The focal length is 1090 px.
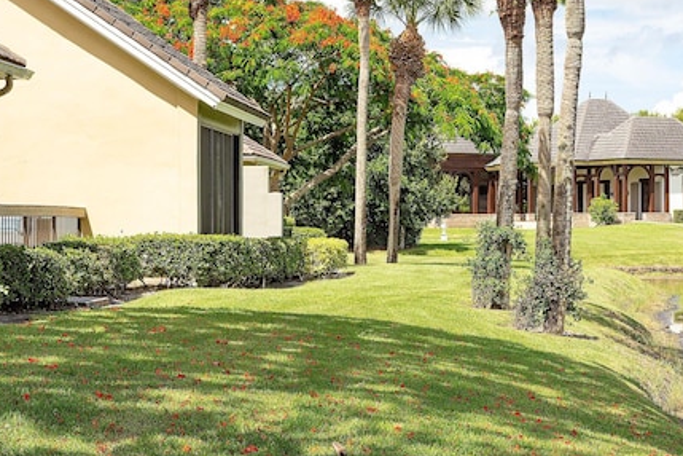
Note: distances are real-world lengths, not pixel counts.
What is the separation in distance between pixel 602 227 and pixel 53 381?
53.7 metres

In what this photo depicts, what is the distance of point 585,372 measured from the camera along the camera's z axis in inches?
568

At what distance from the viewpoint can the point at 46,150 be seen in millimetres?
21270

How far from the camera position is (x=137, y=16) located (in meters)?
41.0

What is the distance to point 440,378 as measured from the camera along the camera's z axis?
37.9 ft

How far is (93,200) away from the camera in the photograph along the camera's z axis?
2132 centimetres

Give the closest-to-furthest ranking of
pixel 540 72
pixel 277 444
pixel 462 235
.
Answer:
pixel 277 444
pixel 540 72
pixel 462 235

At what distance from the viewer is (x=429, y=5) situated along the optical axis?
35.2 meters

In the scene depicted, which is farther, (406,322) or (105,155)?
(105,155)

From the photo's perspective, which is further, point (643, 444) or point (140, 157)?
point (140, 157)

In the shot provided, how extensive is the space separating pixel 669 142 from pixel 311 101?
35.2 m

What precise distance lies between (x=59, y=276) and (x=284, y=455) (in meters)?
8.52

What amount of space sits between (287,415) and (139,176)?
43.0ft

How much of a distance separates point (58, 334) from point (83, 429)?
4.23 m

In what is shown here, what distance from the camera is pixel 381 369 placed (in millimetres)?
11644

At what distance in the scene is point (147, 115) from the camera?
21080 mm

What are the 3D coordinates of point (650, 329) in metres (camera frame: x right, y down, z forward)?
(7.54, 2.47, 26.44)

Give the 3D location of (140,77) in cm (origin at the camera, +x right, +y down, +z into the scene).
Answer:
(-385, -289, 2099)

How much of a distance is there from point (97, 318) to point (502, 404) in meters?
5.53

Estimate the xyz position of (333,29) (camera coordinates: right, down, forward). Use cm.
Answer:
(-28, -710, 3901)

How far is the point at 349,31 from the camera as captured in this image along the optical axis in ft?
129

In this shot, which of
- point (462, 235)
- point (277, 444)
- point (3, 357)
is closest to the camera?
point (277, 444)
